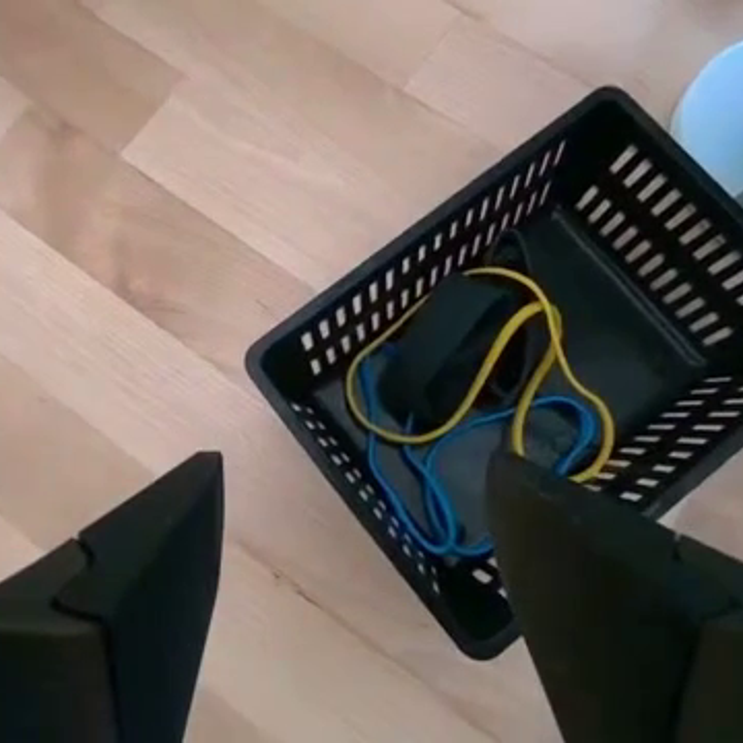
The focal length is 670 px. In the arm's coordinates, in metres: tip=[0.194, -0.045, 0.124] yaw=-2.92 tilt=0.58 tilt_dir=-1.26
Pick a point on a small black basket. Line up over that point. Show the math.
Small black basket: at (564, 353)
Where the gripper would land: (355, 500)
Error right in the image: about 0.081 m
Error up in the image: about 0.056 m
Image right, in the arm's axes = (cos(yaw), sin(yaw)) = (cos(-2.92), sin(-2.92)) = (-0.976, -0.220)
Image up, in the arm's axes = (-sin(yaw), cos(yaw)) = (0.220, -0.976)
Move = error right * image right + error up * image up = 0.081 * (-0.976, -0.220) + 0.056 * (0.220, -0.976) = (-0.067, -0.072) m
New position = tip + move = (0.194, -0.045) + (-0.067, -0.072) = (0.127, -0.117) m
Length of the move = sqrt((-0.067)^2 + (-0.072)^2) = 0.098 m
Already lined up (within 0.02 m)? 0.098 >= 0.02, so no
